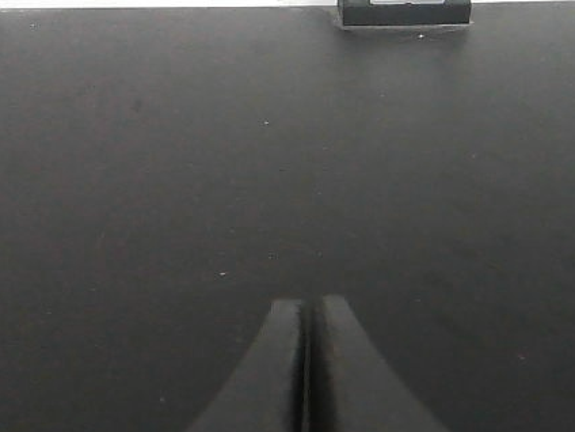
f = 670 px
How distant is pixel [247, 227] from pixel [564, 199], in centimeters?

My estimate is 20.7cm.

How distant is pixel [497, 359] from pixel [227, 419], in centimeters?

My estimate is 26.1cm.

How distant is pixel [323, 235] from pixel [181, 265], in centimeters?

My estimate is 8.6cm.

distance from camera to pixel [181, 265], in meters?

I'd estimate 0.381m.

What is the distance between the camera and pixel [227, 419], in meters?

0.080m, roughly.

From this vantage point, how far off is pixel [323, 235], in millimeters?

It's about 403mm away.

